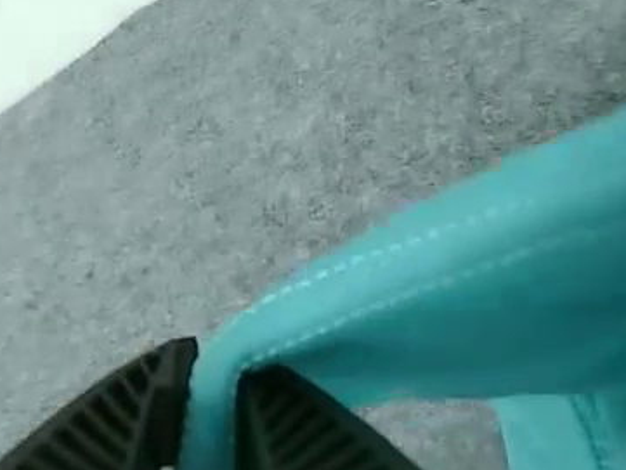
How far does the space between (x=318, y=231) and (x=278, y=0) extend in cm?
12.1

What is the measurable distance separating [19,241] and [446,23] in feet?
0.756

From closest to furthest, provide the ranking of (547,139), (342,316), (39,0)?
(342,316), (547,139), (39,0)

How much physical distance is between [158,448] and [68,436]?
0.054 feet

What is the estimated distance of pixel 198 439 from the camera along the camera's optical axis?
0.396 ft

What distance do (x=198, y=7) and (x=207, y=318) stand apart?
16.3cm

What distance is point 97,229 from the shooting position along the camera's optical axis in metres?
0.366

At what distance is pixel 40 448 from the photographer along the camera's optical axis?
0.099 metres

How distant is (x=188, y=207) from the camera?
13.60 inches

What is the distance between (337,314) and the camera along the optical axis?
0.128m

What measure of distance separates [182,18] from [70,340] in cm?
16.9

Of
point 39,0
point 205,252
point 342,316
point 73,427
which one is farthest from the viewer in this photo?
point 39,0

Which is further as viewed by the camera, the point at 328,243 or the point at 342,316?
the point at 328,243

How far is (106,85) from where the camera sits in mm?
398

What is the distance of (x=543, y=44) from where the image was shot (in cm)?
29.8

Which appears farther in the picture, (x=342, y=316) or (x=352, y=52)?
(x=352, y=52)

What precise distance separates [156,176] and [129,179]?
0.055ft

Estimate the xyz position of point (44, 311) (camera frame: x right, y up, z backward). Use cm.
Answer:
(-12.8, -3.6, -36.4)

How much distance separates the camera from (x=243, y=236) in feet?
1.073

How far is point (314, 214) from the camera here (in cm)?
31.6

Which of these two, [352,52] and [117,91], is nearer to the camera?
[352,52]

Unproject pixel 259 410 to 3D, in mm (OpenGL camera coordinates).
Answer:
(-8, -25, -114)

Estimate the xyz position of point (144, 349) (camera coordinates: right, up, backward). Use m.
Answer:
(-0.072, -0.049, -0.330)
